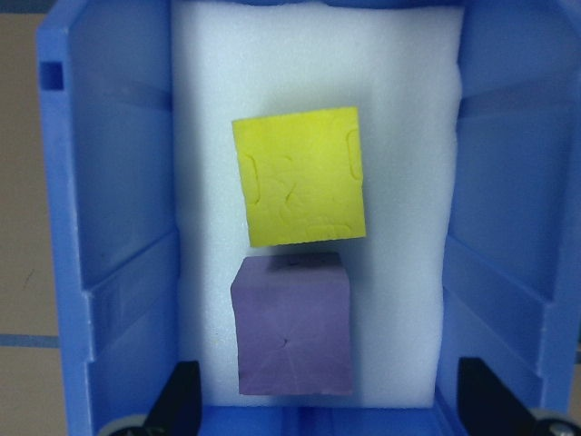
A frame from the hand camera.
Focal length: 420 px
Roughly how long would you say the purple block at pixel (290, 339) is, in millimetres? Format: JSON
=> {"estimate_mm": 81}
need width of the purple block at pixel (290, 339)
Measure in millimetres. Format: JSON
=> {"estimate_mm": 57}
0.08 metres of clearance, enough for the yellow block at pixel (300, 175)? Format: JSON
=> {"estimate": true}
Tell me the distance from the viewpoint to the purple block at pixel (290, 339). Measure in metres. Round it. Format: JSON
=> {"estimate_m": 0.21}
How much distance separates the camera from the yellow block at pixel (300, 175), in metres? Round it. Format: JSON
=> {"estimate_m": 0.20}
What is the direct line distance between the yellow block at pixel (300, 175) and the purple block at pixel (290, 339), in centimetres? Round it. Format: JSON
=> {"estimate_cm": 8}
